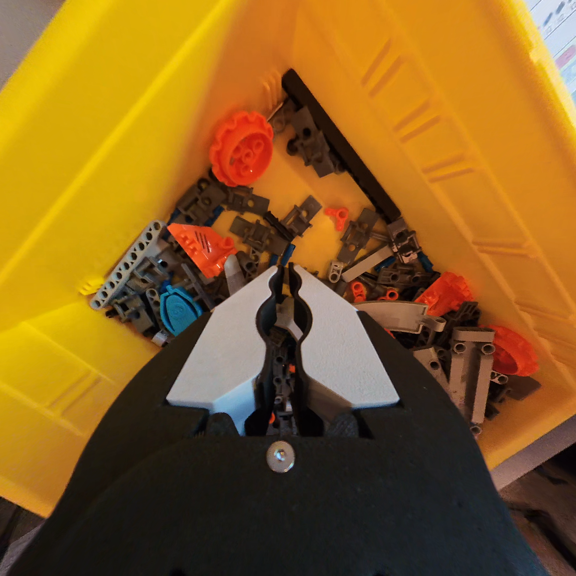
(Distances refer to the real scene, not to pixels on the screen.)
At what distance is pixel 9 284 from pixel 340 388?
0.131m

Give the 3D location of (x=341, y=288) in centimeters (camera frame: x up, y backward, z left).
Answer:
(-0.1, -17.1, -3.8)

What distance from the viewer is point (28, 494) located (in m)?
0.087

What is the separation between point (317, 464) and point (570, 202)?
0.110m

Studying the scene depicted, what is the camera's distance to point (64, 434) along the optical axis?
10.5 cm

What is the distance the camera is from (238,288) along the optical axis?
15.6cm

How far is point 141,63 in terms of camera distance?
0.068m

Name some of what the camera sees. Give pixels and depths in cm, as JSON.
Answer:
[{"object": "orange panel", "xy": [205, 249], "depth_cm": 15.4}, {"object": "yellow bin", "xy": [130, 130], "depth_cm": 8.3}, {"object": "blue pin", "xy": [289, 252], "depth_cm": 16.3}, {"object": "grey holed beam", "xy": [130, 262], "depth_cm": 14.9}, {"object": "black strip", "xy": [339, 143], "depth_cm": 13.8}]

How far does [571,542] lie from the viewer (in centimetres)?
131.3

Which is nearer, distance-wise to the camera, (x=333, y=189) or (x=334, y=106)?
(x=334, y=106)

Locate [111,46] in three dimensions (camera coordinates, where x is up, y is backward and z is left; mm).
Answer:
(60, -60, 44)

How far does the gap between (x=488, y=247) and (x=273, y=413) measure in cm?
16.7

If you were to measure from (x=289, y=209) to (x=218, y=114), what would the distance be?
0.066 meters

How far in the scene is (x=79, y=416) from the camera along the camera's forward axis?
0.370ft

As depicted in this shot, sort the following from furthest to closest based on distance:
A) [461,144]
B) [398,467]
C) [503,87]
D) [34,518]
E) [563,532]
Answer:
[563,532], [34,518], [461,144], [503,87], [398,467]

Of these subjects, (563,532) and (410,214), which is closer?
(410,214)

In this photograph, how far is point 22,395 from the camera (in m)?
0.103

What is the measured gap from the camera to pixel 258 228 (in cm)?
15.8
